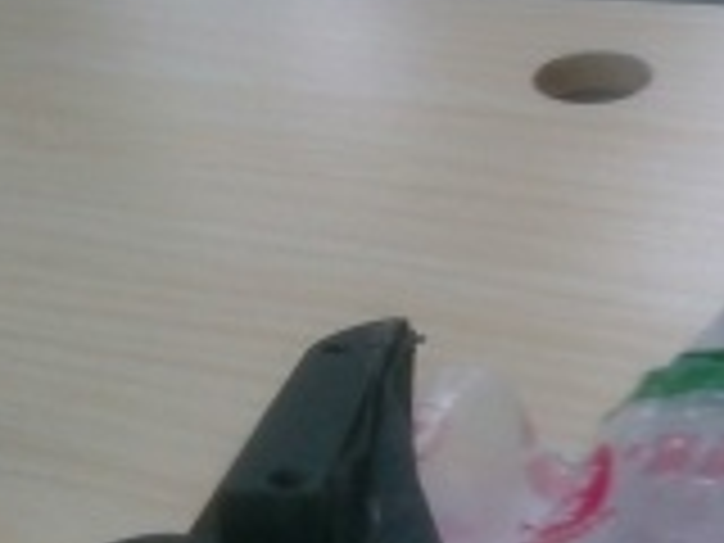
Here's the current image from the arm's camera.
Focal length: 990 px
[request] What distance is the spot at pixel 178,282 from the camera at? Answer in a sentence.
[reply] Along the camera's viewing axis, the spot at pixel 178,282 is 32.9 cm out.
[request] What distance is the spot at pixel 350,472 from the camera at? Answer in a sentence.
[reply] Along the camera's viewing axis, the spot at pixel 350,472 is 7.8 cm out.
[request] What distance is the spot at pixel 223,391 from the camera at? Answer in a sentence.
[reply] Along the camera's viewing axis, the spot at pixel 223,391 is 28.0 cm out.
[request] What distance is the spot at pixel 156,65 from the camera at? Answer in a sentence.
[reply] Along the camera's viewing axis, the spot at pixel 156,65 is 48.0 cm out.
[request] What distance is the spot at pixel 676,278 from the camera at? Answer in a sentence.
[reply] Along the camera's viewing axis, the spot at pixel 676,278 is 28.3 cm out.
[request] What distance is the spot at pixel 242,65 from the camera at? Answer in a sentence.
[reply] Along the camera's viewing axis, the spot at pixel 242,65 is 46.5 cm out.
